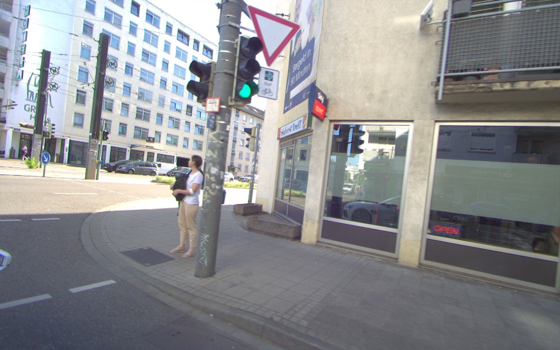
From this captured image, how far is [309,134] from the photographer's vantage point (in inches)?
312

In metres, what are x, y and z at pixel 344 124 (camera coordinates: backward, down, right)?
(-6.06, -1.18, 1.34)

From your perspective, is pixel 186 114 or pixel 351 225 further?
pixel 186 114

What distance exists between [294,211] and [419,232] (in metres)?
3.91

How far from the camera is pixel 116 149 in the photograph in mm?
44213

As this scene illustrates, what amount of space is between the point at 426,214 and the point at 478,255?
1.00m

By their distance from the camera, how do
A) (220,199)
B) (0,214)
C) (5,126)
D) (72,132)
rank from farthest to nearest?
(72,132) > (5,126) > (0,214) > (220,199)

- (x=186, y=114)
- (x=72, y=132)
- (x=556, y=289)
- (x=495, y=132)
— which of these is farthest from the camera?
(x=186, y=114)

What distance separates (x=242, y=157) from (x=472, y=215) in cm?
6267

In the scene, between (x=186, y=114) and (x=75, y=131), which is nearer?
(x=75, y=131)

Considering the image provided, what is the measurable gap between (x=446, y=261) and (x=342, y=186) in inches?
89.4

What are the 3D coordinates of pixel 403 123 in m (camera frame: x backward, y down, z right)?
(-5.51, -1.09, 2.34)

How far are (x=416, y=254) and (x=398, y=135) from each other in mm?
2346

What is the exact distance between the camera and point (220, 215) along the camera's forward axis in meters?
3.99

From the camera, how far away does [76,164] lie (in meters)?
37.4

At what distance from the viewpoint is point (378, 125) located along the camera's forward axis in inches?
225

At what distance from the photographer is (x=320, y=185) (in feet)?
20.3

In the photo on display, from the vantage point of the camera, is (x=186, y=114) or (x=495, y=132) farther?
(x=186, y=114)

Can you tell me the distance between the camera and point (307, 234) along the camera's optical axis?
6.26m

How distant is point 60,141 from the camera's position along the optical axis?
37.2 meters

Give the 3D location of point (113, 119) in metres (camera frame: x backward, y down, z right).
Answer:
(-40.30, -8.53, -23.52)

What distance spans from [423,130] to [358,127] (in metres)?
1.36

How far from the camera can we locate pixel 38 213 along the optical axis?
6.86 meters
